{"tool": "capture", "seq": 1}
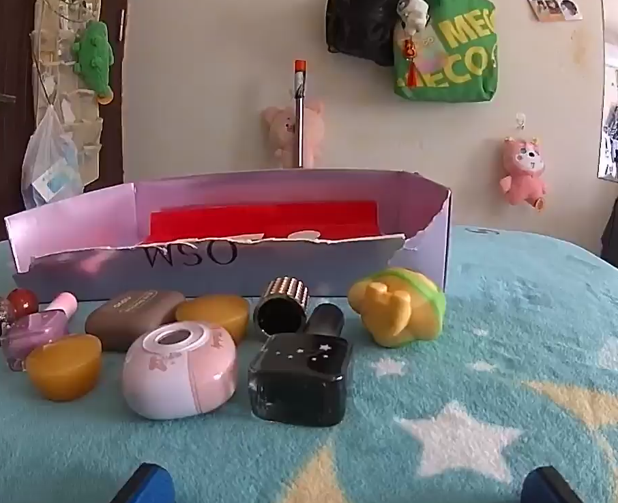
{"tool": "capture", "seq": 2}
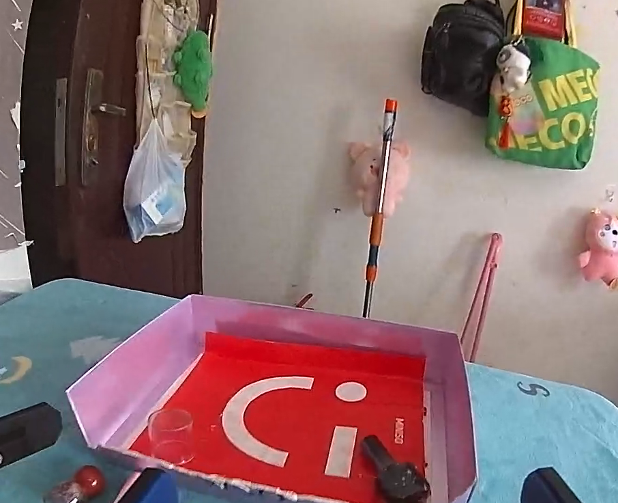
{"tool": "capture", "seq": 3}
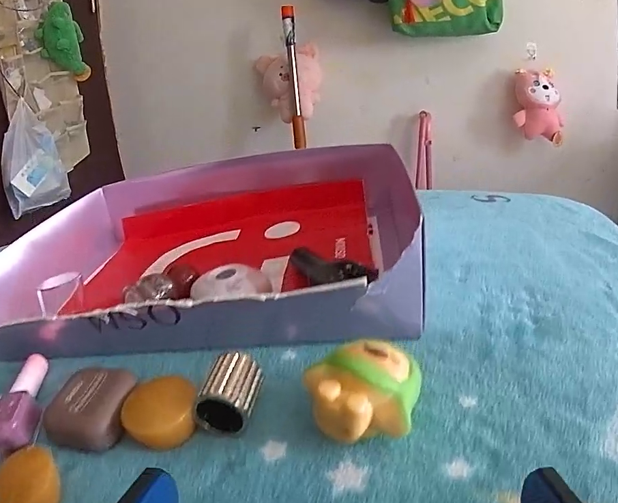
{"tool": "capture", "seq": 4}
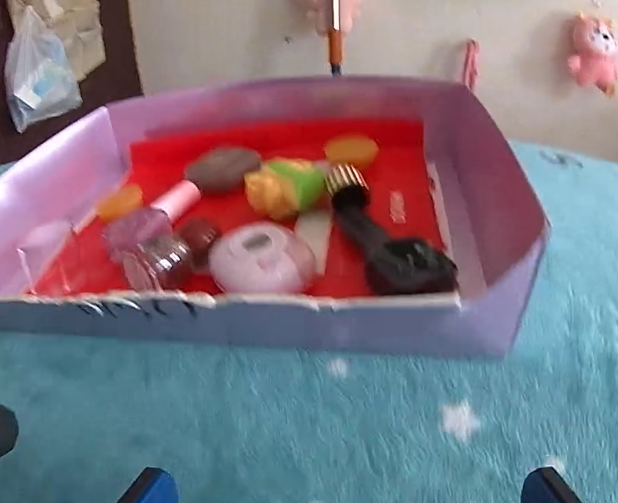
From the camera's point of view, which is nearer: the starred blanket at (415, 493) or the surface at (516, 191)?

The starred blanket at (415, 493).

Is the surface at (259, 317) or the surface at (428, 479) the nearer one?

The surface at (428, 479).

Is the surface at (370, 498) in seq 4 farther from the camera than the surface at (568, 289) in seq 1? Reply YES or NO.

NO.

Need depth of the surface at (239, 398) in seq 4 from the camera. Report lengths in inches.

6.1 inches.

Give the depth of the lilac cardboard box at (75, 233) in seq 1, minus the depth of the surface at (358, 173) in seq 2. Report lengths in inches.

-36.3 inches.

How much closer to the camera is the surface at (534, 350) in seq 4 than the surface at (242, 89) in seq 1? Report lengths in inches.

46.9 inches.

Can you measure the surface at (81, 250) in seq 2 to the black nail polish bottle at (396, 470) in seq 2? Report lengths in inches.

32.4 inches.

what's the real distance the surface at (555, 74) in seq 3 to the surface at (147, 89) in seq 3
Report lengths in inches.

51.9 inches.

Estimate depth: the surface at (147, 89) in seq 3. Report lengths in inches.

51.7 inches.

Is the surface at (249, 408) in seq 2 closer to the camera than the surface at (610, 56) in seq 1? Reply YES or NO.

YES.

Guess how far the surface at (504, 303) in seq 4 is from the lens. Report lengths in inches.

5.3 inches.

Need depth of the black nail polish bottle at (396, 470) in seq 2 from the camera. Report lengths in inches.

11.0 inches.

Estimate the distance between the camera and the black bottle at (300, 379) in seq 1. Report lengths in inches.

5.1 inches.

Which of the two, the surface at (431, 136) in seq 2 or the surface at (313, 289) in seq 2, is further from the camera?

The surface at (313, 289) in seq 2.

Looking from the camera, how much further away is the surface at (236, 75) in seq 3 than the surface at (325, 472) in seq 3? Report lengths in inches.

44.2 inches.

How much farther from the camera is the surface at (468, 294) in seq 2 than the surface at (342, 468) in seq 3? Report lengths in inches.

46.1 inches.

